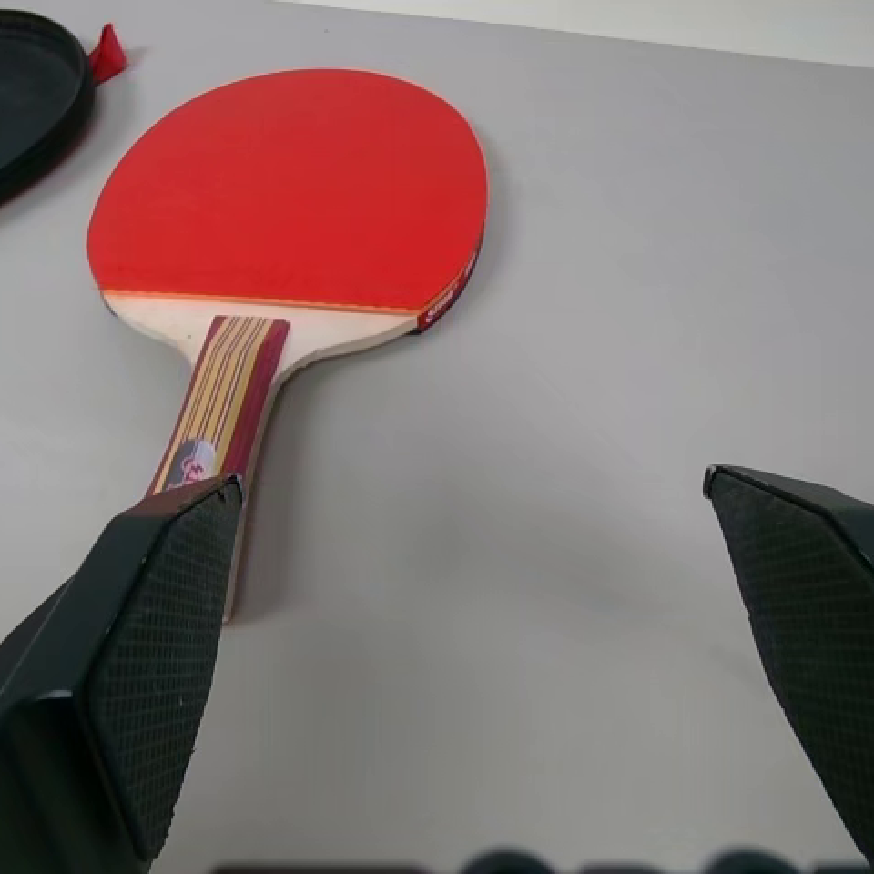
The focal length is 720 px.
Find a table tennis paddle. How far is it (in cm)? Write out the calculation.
Pixel: (294, 219)
Edge pixels: (118, 313), (483, 220)
Apparent size = sqrt((483 - 118)^2 + (313 - 220)^2) = 377 px
Physical size ≈ 13.3 cm
Depth = focal length * physical size / apparent size = 720 * 13.3 / 377 = 25.4 cm
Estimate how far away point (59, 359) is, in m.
0.26
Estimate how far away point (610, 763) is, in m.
0.17
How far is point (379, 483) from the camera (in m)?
0.22
